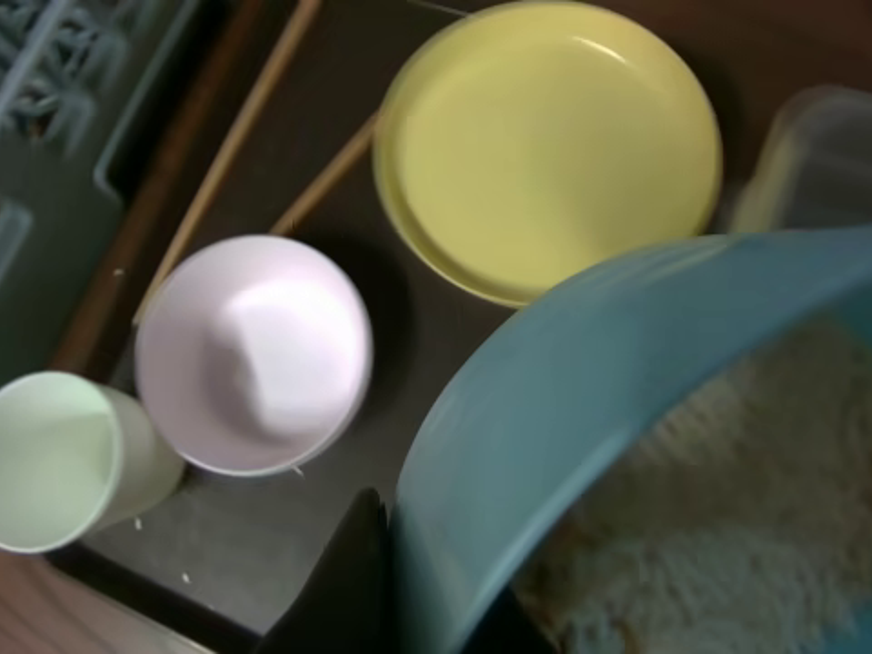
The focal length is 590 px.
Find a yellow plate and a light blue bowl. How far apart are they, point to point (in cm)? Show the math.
Yellow plate: at (549, 151), depth ≈ 34.4 cm
Light blue bowl: at (598, 356), depth ≈ 7.3 cm
Offset in the image plane ≈ 12.2 cm
Depth offset = 34.4 - 7.3 = 27.1 cm
Distance = sqrt(offset in the image plane^2 + depth offset^2) = sqrt(12.2^2 + 27.1^2) = 29.7 cm
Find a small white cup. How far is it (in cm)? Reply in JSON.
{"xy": [69, 464], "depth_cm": 27.5}
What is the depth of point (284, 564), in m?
0.314
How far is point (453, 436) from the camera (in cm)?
8.8
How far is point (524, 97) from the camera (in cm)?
35.3
